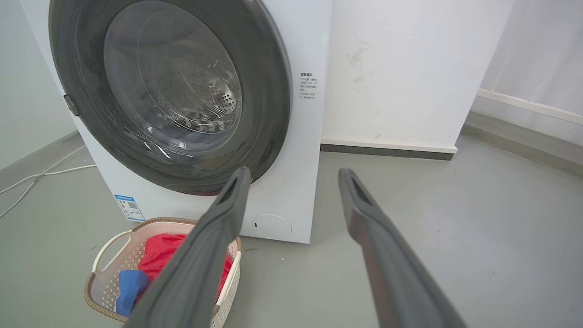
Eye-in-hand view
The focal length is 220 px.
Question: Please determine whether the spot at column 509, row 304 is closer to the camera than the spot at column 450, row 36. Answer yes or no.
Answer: yes

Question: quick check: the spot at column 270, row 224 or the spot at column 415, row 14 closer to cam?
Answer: the spot at column 270, row 224

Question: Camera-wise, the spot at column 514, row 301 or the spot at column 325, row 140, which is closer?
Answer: the spot at column 514, row 301

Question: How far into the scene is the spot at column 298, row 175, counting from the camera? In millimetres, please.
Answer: 526 mm

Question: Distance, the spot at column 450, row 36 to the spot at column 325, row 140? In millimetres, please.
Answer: 639 mm

